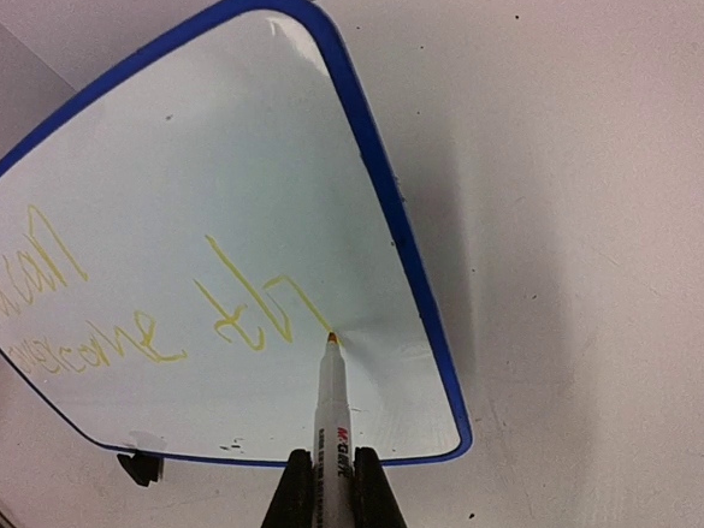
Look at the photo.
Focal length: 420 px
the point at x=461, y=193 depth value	0.277m
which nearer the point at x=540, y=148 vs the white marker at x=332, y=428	the white marker at x=332, y=428
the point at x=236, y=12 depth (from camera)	0.088m
